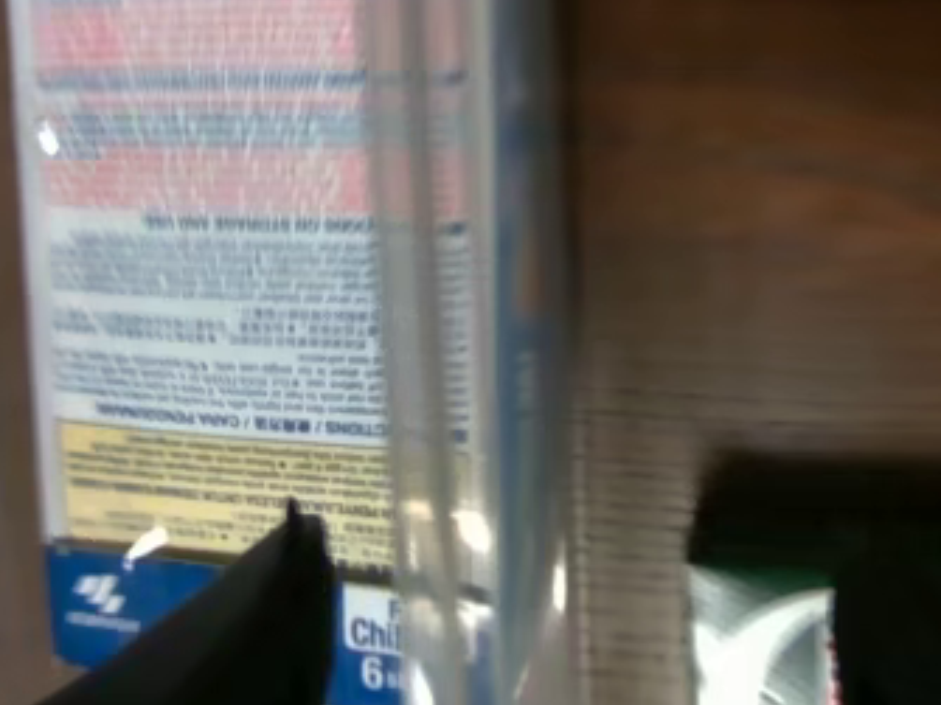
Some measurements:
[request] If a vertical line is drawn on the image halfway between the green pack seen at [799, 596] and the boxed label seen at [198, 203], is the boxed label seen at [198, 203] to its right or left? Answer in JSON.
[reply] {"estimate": "left"}
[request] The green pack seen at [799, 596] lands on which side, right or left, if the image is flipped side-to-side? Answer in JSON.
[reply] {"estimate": "left"}
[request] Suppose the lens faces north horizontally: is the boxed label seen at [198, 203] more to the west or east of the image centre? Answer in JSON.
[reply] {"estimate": "west"}
